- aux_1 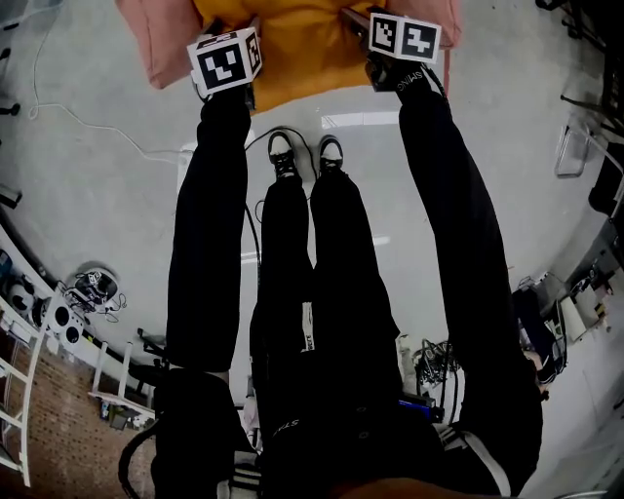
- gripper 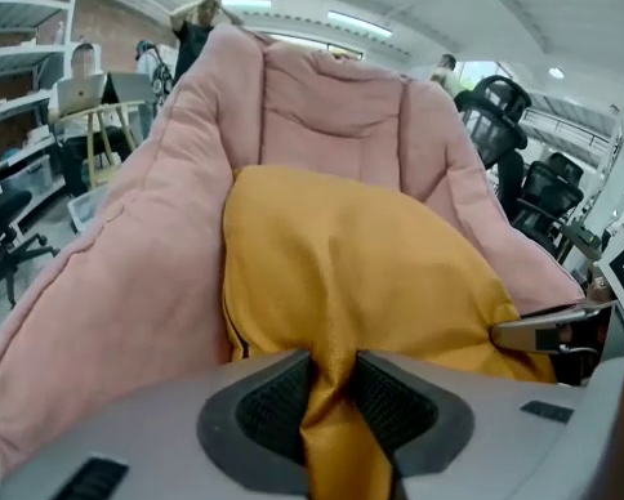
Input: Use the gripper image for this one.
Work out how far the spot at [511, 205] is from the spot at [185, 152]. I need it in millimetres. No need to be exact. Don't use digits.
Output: one thousand seven hundred eight millimetres
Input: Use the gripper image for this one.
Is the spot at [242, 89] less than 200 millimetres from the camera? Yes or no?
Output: no
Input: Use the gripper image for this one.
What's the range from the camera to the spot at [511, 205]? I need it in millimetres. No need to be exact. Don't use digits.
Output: nine hundred thirty-nine millimetres
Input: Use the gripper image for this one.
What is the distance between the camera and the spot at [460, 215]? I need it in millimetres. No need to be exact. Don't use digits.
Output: three hundred five millimetres
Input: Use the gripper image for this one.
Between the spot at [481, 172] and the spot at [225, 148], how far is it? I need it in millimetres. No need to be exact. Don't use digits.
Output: five hundred eleven millimetres
